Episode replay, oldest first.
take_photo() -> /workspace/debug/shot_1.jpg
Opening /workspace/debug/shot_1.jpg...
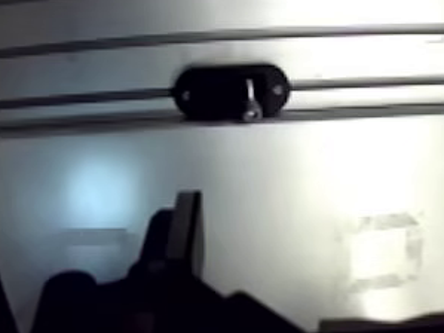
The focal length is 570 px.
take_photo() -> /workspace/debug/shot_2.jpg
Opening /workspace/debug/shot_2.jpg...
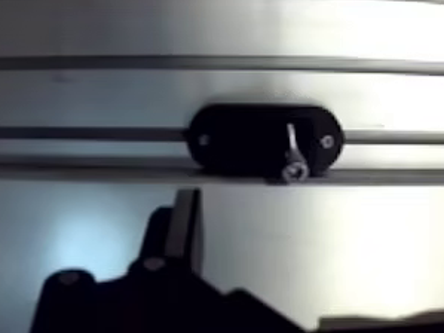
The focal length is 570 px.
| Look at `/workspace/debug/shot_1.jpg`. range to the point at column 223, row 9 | 19.0 inches |
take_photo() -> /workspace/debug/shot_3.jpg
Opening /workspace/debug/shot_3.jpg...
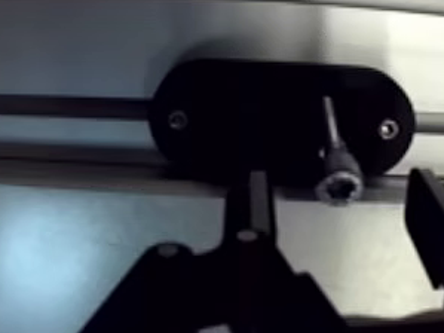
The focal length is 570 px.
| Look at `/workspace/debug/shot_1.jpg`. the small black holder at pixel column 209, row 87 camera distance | 19.8 inches |
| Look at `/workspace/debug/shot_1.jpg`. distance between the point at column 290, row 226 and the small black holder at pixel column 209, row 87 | 6.6 inches |
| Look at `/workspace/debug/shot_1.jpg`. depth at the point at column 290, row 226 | 22.5 inches |
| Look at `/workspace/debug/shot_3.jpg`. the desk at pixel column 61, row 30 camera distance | 8.5 inches |
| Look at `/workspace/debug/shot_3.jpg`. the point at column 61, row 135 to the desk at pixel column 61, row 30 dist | 1.8 inches |
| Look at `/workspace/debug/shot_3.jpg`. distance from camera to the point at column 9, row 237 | 9.4 inches |
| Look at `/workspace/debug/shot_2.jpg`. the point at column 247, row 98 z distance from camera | 14.9 inches |
